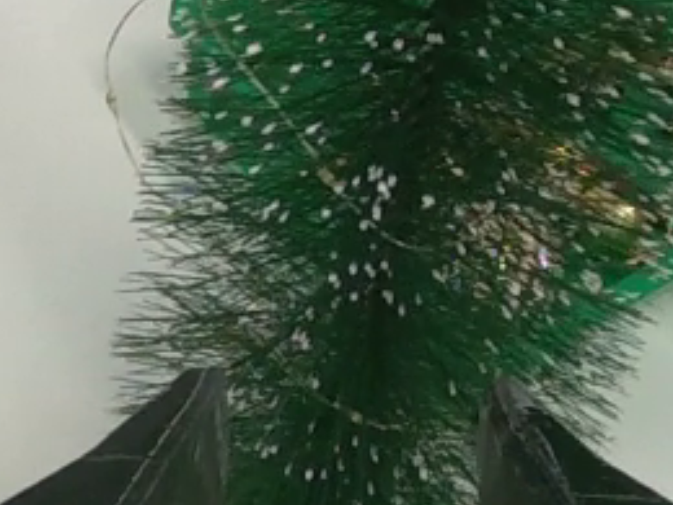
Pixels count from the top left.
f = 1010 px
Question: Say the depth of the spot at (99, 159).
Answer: about 49.1 cm

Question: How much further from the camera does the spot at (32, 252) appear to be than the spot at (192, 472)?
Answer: about 33.0 cm

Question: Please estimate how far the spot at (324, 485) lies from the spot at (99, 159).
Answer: about 31.7 cm

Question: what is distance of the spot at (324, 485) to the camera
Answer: about 20.9 cm

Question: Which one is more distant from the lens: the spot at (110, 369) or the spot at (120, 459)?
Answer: the spot at (110, 369)

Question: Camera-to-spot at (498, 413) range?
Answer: about 12.6 cm

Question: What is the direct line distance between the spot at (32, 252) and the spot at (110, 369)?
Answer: about 6.9 cm

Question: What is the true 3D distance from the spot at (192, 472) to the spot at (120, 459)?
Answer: about 1.5 cm

